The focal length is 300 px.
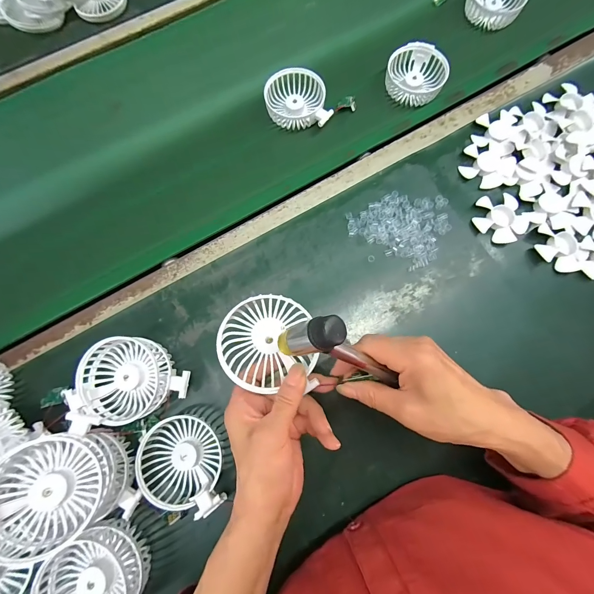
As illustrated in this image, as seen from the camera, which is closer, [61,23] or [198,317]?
[198,317]

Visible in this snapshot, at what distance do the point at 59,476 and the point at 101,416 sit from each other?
60mm

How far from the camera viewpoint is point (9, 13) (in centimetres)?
48.0

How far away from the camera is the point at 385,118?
1.483ft

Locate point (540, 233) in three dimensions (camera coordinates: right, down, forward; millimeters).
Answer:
(323, -84, 394)

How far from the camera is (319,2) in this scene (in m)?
0.54

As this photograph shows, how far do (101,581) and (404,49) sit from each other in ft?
2.49

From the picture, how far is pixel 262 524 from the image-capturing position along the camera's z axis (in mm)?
222

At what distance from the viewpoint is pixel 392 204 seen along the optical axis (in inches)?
15.97

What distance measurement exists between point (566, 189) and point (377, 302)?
313mm

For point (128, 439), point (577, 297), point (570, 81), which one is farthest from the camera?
point (570, 81)

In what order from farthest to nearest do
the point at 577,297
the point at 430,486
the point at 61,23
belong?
the point at 61,23, the point at 577,297, the point at 430,486

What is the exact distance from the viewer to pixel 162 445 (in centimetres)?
34.2

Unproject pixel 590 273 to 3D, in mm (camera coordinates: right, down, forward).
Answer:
(376, -31, 380)

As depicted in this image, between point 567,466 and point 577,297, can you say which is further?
point 577,297

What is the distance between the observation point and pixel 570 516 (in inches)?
9.49

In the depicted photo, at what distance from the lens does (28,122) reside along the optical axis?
42.3 centimetres

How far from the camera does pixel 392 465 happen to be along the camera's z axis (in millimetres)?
339

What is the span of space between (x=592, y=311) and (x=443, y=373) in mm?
316

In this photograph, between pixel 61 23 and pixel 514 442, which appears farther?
pixel 61 23

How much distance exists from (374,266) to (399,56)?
0.34m

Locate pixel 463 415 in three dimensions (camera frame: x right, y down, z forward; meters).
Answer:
(0.121, 0.086, 0.216)

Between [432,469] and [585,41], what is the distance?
0.69 metres
